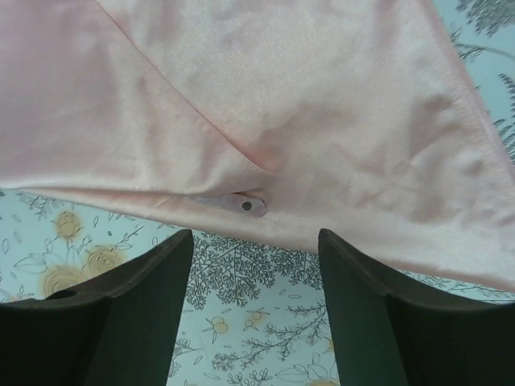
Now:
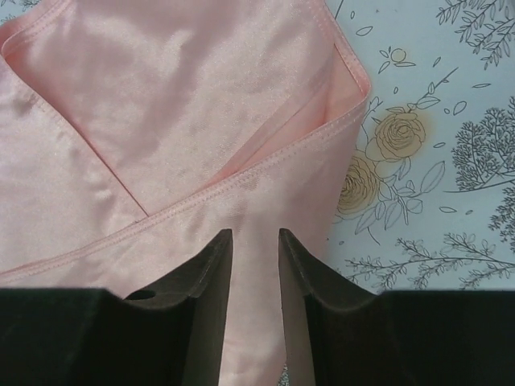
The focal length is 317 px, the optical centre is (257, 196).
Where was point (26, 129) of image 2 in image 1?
out of view
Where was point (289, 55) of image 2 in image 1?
out of view
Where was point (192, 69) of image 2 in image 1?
out of view
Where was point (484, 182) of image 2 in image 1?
out of view
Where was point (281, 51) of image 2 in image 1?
out of view
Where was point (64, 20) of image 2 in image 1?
out of view
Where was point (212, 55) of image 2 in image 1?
out of view
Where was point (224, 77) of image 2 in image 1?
out of view
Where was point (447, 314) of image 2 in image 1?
on the gripper
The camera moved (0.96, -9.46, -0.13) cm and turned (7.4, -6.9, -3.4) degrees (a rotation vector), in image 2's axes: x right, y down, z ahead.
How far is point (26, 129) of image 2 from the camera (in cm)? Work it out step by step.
Same point in image 1: out of view, so can't triangulate
Estimated depth: about 22.5 cm
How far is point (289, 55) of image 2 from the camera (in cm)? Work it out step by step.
Same point in image 1: out of view, so can't triangulate
Estimated depth: about 18.5 cm
